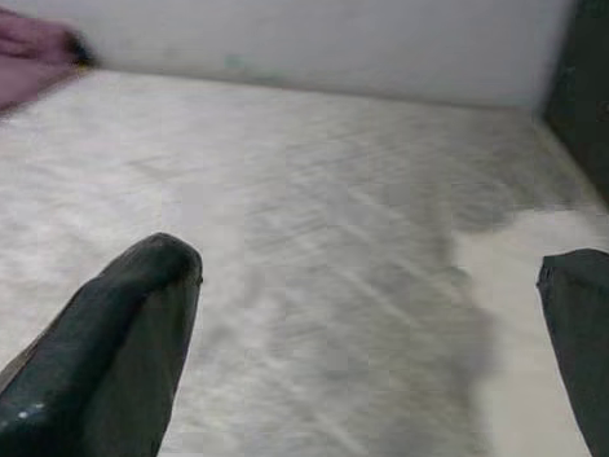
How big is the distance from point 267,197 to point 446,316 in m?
0.384

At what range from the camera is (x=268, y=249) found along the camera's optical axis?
79.0cm

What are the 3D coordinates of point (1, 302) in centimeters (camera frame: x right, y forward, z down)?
(-37.9, 67.3, 9.3)

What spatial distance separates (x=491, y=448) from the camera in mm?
453

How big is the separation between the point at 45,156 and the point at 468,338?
82.9 cm

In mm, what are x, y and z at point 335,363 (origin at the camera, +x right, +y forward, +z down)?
(37, 606, 157)

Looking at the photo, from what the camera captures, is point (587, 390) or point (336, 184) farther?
point (336, 184)

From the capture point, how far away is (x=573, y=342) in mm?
89

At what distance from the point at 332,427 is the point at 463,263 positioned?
29.3 centimetres

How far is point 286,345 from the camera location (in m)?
0.627

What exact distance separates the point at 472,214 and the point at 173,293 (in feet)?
2.880

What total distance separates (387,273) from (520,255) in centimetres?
19.9

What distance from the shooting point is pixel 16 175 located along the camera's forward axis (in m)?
0.947

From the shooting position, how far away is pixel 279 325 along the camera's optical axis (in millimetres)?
656

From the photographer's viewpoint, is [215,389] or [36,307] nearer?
[215,389]

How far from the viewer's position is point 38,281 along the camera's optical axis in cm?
70.8

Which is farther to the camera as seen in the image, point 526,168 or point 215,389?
point 526,168

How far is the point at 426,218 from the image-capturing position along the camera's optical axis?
0.886 meters

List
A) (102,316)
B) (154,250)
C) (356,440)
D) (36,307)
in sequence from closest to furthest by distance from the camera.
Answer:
(102,316) → (154,250) → (356,440) → (36,307)

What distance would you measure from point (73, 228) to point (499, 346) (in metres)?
0.636

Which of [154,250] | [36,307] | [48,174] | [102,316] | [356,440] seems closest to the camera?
[102,316]

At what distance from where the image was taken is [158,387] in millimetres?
81

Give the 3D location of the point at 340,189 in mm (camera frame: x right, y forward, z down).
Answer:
(68, 953, -70)
